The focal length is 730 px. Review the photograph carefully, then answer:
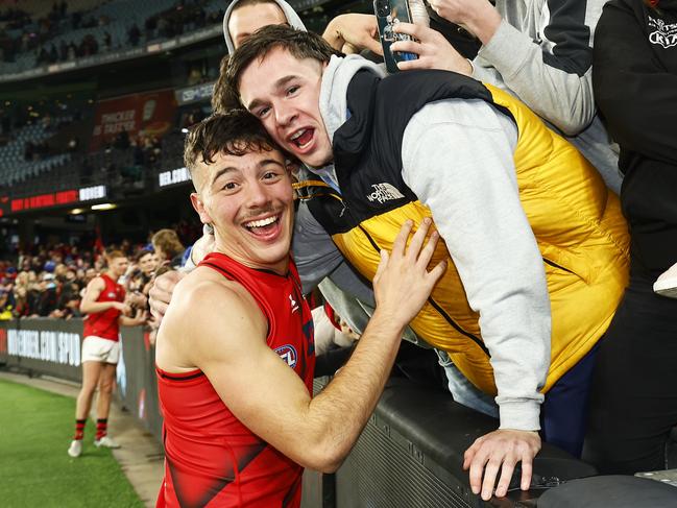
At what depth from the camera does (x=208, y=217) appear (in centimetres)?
215

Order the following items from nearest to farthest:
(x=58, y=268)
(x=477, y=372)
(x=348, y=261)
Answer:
(x=477, y=372), (x=348, y=261), (x=58, y=268)

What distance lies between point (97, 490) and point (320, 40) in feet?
15.3

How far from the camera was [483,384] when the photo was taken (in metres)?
1.95

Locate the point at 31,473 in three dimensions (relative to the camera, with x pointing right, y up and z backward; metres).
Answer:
(-2.58, -1.84, -6.15)

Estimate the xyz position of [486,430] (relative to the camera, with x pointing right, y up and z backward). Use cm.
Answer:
(33, -40, -165)

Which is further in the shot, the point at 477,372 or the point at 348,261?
the point at 348,261

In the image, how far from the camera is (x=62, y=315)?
44.9ft

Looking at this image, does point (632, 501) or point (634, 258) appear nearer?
point (632, 501)

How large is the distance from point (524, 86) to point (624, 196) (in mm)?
354

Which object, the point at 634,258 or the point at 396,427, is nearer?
the point at 634,258

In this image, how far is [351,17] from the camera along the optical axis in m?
2.64

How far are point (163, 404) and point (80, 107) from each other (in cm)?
3162

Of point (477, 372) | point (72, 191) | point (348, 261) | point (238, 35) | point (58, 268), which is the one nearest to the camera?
point (477, 372)

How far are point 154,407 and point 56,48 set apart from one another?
27.4 m

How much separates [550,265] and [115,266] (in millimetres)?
7223

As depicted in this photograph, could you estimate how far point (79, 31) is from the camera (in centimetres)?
3088

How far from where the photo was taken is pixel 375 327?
5.88 feet

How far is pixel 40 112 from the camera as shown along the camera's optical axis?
32.6 meters

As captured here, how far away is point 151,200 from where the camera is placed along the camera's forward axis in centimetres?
2628

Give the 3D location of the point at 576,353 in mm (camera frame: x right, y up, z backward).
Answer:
(556, -231, -1707)

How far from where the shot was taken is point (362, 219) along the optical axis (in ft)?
6.16

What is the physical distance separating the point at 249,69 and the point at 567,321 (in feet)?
3.43
